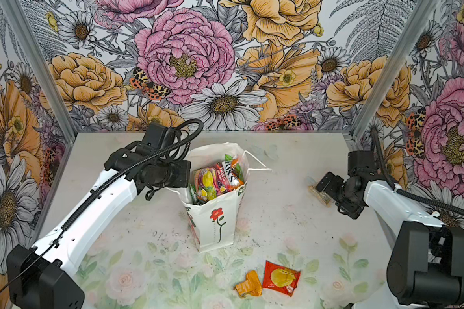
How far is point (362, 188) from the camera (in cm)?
68.2
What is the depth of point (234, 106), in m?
1.17
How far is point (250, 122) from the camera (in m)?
1.24
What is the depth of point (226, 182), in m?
0.81
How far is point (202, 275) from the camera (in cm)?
86.6
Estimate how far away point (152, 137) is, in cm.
60.5
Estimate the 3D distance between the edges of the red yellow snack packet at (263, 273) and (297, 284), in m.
0.10
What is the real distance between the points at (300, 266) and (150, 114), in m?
0.77
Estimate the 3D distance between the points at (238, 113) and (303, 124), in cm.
29.0
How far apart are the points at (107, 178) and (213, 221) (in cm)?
34.8
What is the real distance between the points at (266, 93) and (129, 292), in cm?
81.8
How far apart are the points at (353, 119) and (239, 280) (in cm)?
82.9
